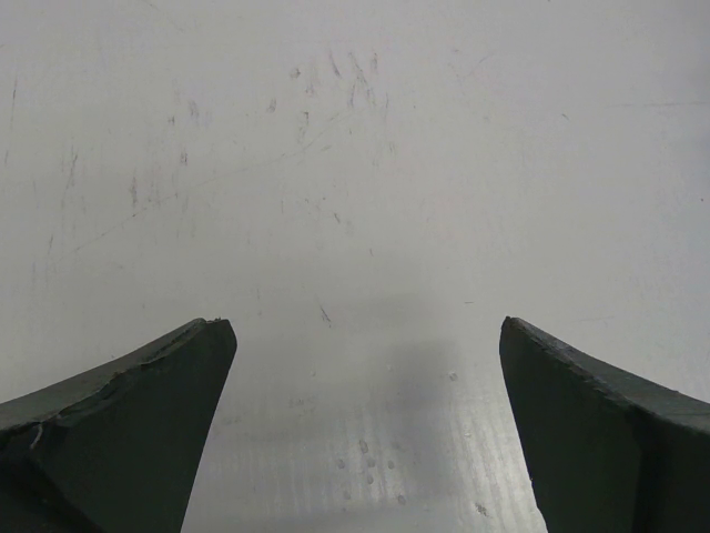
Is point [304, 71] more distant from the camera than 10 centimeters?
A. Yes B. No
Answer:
A
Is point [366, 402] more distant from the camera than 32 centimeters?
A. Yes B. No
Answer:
B
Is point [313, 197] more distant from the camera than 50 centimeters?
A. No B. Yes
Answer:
A
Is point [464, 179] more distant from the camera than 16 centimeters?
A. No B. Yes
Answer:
B
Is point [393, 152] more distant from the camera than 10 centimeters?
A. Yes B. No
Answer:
A
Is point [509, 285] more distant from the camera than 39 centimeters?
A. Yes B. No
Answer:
B
